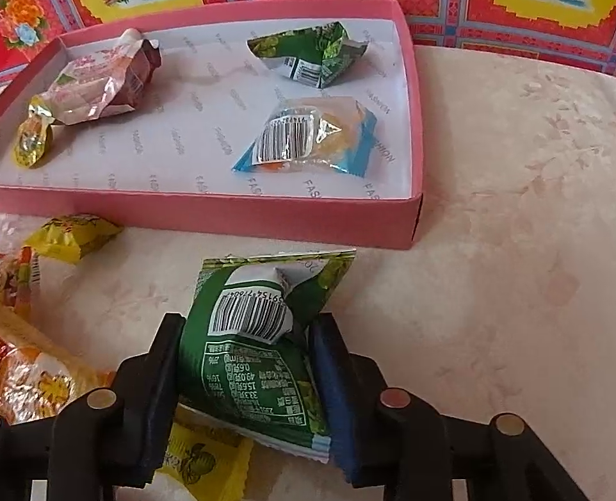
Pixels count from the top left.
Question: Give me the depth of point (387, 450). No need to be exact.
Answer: Approx. 7 centimetres.

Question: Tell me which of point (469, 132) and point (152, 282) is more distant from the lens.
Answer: Point (469, 132).

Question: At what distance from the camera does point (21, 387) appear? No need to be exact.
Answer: Approx. 10 centimetres.

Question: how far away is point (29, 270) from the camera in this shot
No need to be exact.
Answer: Approx. 13 centimetres.

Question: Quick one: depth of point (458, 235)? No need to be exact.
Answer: Approx. 15 centimetres.

